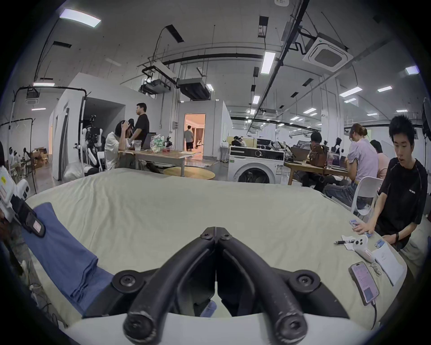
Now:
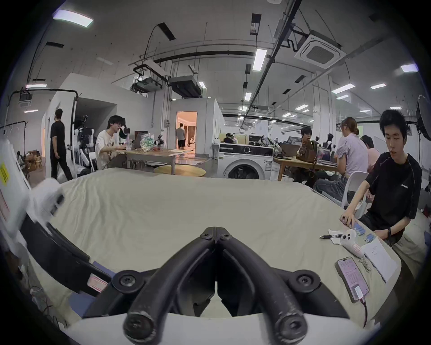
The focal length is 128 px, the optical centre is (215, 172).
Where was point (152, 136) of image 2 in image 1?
[162, 138]
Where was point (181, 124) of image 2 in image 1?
[189, 127]
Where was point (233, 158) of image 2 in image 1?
[244, 162]
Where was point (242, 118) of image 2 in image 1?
[250, 122]
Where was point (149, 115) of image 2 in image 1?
[157, 117]
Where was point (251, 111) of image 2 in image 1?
[259, 114]
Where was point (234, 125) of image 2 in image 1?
[241, 128]
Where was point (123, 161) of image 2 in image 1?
[131, 162]
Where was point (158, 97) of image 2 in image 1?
[166, 99]
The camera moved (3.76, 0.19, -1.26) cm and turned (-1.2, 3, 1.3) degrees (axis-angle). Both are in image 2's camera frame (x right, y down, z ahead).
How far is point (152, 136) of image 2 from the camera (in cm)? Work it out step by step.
In image 1: (162, 138)
Lens distortion: too large to triangulate
Depth by eye ≈ 124.7 cm
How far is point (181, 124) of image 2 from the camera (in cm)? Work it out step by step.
In image 1: (189, 127)
Lens distortion: small
Corrected for the turn = (189, 127) rotated by (1.2, -3, -1.3) degrees = (181, 124)
Disparity in x = 181 − 181 = 0 px, too small to triangulate
Depth by eye ≈ 641.9 cm
